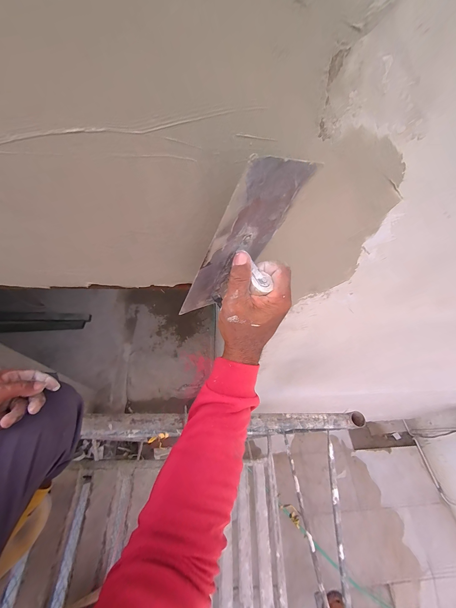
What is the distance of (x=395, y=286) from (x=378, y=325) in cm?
21.8

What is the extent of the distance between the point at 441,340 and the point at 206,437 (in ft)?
2.87

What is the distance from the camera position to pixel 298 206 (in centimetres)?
28.9

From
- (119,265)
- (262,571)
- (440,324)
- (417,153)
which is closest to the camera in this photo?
(417,153)

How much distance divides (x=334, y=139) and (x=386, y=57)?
6.1 centimetres

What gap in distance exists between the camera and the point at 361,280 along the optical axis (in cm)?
44.2

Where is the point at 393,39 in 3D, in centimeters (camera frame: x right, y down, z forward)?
(12.4, -19.9, 17.6)

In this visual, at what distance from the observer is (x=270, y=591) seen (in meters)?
1.10

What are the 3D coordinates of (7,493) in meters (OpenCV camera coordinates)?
(-0.338, 0.290, 0.359)

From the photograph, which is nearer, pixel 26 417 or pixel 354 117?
pixel 354 117

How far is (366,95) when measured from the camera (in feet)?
0.67

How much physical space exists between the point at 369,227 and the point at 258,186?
0.21 metres

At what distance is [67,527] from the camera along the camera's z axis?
1.780 feet

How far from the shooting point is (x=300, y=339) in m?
0.69

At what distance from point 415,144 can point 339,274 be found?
213 mm

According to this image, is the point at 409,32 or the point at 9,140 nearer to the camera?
the point at 409,32

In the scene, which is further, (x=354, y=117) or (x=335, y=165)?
(x=335, y=165)

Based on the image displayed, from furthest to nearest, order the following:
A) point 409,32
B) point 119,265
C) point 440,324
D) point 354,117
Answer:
point 440,324 > point 119,265 > point 354,117 > point 409,32

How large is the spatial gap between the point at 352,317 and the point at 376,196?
35.8 centimetres

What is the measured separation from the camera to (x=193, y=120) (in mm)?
212

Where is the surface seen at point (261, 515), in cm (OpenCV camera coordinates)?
(17.6, 110.7, 122.7)

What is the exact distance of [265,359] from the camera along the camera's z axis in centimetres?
80.4

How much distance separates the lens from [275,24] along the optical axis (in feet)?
0.53
